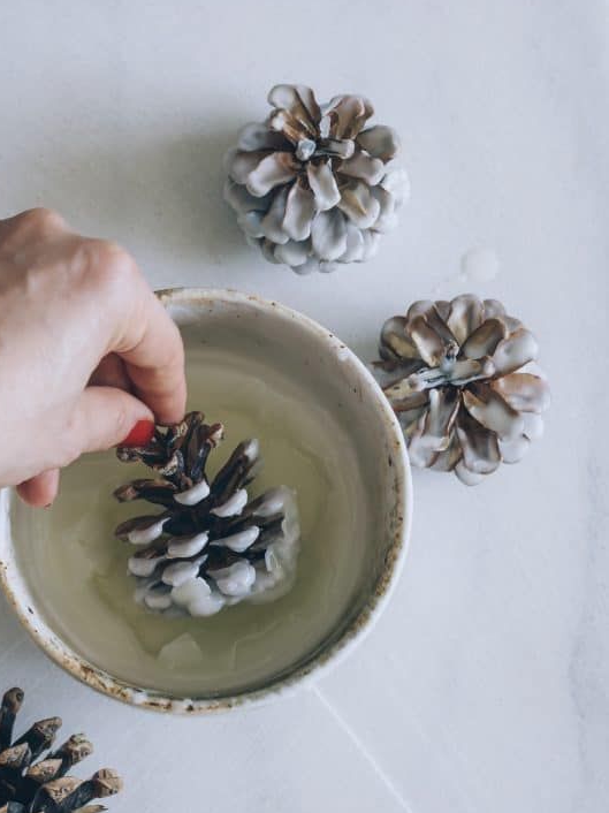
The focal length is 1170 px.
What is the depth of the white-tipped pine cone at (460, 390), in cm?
54.3
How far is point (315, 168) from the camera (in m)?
0.54
